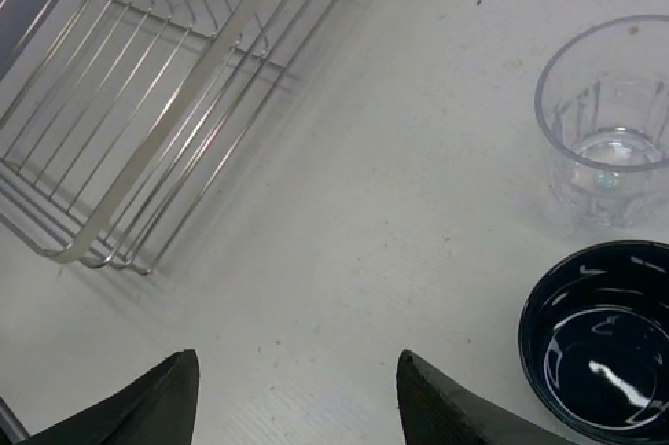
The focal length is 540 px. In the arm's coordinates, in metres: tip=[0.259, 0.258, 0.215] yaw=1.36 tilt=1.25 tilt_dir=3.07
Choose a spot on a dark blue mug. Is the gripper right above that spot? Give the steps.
Dark blue mug: pixel (622, 333)
Spot straight below the gripper: (427, 422)
Error right in the picture ≈ 0.110 m
Error up in the picture ≈ 0.042 m
Picture right, in the arm's axes = (cos(yaw), sin(yaw)) = (cos(1.36), sin(1.36)) = (0.209, 0.978)
Picture up, in the arm's axes = (-sin(yaw), cos(yaw)) = (-0.978, 0.209)
Move = error right · picture right + error up · picture up = 0.110 · (0.209, 0.978) + 0.042 · (-0.978, 0.209) = (-0.018, 0.116) m
Goal = tip + move = (0.259, 0.258) + (-0.018, 0.116) = (0.241, 0.374) m
Length of the move = √((-0.018)² + 0.116²) = 0.117 m
Lined up (within 0.02 m)? 0.117 ≥ 0.02, so no
